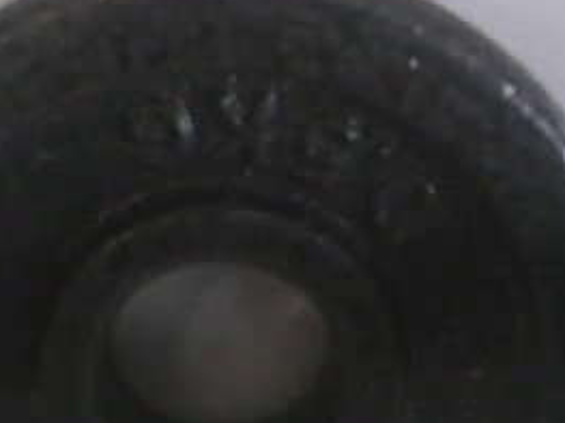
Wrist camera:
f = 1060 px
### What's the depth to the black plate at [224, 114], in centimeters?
roughly 9.9 centimeters

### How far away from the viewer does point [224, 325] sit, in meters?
roughly 0.107 meters

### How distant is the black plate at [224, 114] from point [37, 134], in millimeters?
roughly 18 millimeters

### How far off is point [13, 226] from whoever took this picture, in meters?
roughly 0.101 meters

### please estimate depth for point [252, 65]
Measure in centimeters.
roughly 9.8 centimeters

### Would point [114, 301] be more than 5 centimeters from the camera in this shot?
yes

